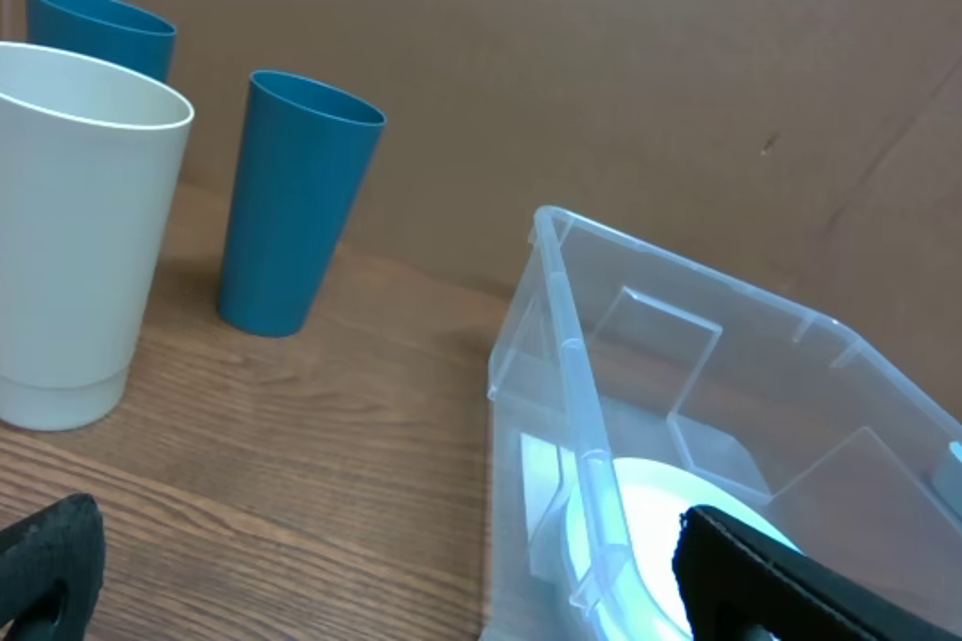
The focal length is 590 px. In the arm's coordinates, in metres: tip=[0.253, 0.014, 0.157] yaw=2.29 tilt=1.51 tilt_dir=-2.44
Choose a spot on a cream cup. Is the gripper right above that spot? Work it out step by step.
Cream cup: pixel (60, 227)
Where the gripper would land: below the picture
Error right in the picture: about -0.120 m
Error up in the picture: about 0.147 m
Picture right, in the arm's axes = (cos(yaw), sin(yaw)) = (cos(2.29), sin(2.29)) = (-0.659, 0.752)
Picture up, in the arm's axes = (-sin(yaw), cos(yaw)) = (-0.752, -0.659)
Move = error right * picture right + error up * picture up = -0.120 * (-0.659, 0.752) + 0.147 * (-0.752, -0.659) = (-0.031, -0.187) m
New position = tip + move = (0.253, 0.014) + (-0.031, -0.187) = (0.222, -0.173) m
Distance to move = sqrt((-0.031)^2 + (-0.187)^2) = 0.190 m
Lined up (within 0.02 m)? 0.190 >= 0.02, so no
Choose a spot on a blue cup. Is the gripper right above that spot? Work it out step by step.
Blue cup: pixel (289, 198)
Where the gripper would land: below the picture
Error right in the picture: about -0.049 m
Error up in the picture: about 0.284 m
Picture right, in the arm's axes = (cos(yaw), sin(yaw)) = (cos(2.29), sin(2.29)) = (-0.659, 0.752)
Picture up, in the arm's axes = (-sin(yaw), cos(yaw)) = (-0.752, -0.659)
Move = error right * picture right + error up * picture up = -0.049 * (-0.659, 0.752) + 0.284 * (-0.752, -0.659) = (-0.181, -0.224) m
New position = tip + move = (0.253, 0.014) + (-0.181, -0.224) = (0.072, -0.210) m
Distance to move = sqrt((-0.181)^2 + (-0.224)^2) = 0.288 m
Lined up (within 0.02 m)? 0.288 >= 0.02, so no
